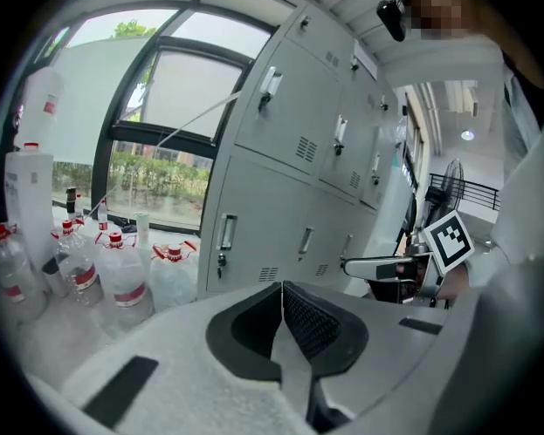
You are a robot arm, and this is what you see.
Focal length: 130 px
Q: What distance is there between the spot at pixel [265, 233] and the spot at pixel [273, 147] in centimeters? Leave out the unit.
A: 25.3
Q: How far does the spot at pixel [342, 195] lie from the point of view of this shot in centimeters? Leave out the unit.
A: 50.5
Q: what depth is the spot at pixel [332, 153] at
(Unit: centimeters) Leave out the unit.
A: 43.0
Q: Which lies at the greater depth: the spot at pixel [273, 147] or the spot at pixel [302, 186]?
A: spot at pixel [302, 186]
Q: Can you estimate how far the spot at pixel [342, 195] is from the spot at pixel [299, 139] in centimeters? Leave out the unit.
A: 29.6
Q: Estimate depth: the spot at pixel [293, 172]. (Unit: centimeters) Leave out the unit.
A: 38.8
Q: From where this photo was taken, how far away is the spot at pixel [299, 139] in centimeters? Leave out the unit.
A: 36.5
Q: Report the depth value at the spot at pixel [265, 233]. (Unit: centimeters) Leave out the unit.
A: 40.4
